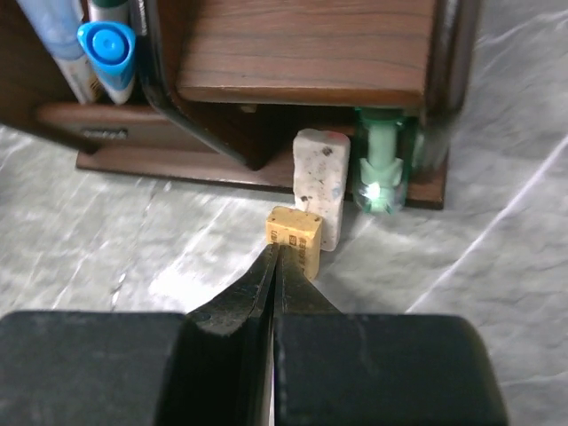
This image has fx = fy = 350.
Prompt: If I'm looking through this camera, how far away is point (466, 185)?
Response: In this image, the depth of point (466, 185) is roughly 155 millimeters.

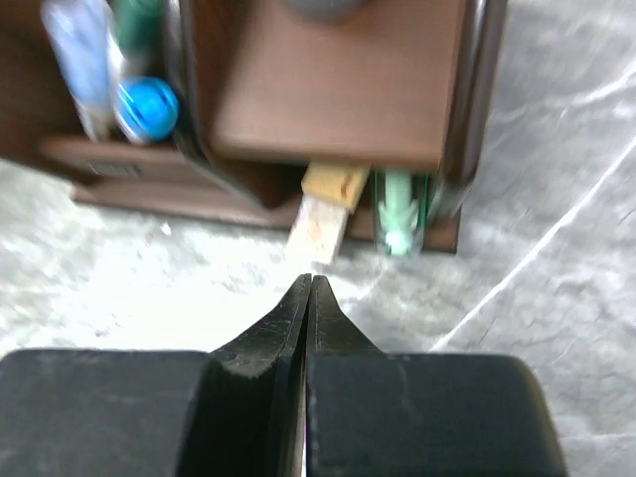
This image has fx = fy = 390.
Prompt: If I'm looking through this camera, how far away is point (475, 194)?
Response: In this image, the depth of point (475, 194) is roughly 184 millimeters.

